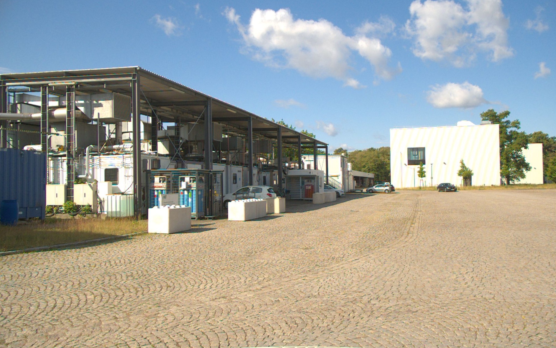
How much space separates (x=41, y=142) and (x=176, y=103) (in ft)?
27.3

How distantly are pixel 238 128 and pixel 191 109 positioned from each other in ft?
35.8

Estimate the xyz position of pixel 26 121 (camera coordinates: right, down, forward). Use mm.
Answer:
(-13146, -2618, 24806)

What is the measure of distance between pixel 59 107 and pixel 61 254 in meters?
15.8

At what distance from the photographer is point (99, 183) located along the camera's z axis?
75.6 ft

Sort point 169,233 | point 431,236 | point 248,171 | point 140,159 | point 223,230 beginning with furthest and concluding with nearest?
point 248,171 → point 140,159 → point 223,230 → point 169,233 → point 431,236

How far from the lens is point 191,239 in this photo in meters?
14.3

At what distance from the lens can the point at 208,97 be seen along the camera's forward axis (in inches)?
1177

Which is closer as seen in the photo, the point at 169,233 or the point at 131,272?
the point at 131,272

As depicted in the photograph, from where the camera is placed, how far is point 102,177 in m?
23.6

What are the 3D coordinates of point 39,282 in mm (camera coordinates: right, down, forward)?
(-4117, 1790, 8211)

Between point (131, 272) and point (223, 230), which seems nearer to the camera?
point (131, 272)

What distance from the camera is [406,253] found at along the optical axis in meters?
10.8

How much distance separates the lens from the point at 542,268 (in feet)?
26.3

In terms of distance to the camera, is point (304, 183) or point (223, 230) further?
point (304, 183)

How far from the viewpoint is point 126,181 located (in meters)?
23.3

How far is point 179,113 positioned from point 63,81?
10.6 m

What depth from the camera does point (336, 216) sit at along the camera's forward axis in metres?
24.7

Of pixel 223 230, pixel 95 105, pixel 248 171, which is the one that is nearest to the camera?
pixel 223 230

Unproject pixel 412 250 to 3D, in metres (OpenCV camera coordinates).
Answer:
(3.20, 1.73, 11.17)

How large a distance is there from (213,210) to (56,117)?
30.6ft

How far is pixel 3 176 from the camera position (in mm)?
17762

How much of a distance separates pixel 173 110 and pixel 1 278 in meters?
26.1
